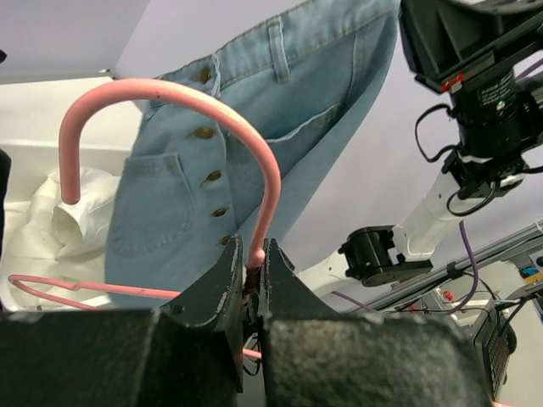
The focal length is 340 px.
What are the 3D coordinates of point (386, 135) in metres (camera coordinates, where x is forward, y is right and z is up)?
(0.787, 0.276, 0.170)

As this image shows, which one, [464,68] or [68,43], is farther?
[68,43]

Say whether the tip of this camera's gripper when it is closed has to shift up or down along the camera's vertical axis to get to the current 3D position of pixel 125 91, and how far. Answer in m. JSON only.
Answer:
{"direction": "up", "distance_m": 0.048}

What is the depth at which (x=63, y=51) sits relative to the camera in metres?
0.81

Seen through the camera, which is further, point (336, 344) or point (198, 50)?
point (198, 50)

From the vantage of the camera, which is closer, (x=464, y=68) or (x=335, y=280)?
(x=464, y=68)

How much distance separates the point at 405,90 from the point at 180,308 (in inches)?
30.92

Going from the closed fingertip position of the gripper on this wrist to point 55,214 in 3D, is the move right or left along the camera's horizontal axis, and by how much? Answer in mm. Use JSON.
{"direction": "left", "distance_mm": 317}

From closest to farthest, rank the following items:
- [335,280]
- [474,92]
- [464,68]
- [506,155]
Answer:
[464,68]
[474,92]
[506,155]
[335,280]

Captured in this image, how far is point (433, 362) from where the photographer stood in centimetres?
3.0

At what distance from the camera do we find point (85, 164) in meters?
0.59

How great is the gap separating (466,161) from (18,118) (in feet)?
2.77

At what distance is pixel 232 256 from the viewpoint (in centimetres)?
11.7

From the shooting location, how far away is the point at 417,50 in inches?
11.82

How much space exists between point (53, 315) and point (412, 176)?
2.809 ft

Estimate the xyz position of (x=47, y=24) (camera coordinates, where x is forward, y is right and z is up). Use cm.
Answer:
(71.5, -48.3, 39.7)

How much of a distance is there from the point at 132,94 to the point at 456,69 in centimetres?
29.8

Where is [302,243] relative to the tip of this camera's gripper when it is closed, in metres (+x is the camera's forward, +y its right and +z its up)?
(0.856, 0.103, -0.093)

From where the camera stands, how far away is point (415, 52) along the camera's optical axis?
0.994ft

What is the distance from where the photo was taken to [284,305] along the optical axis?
76mm

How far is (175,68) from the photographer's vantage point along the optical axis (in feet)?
3.00

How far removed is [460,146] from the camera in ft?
1.36

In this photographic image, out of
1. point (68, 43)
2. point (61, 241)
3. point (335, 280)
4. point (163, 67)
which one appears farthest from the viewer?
point (163, 67)

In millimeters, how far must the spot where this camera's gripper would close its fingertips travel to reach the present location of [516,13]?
304

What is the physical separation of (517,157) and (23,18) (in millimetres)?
891

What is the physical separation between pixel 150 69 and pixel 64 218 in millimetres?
612

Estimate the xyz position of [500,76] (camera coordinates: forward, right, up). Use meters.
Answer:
(0.302, 0.211, 0.120)
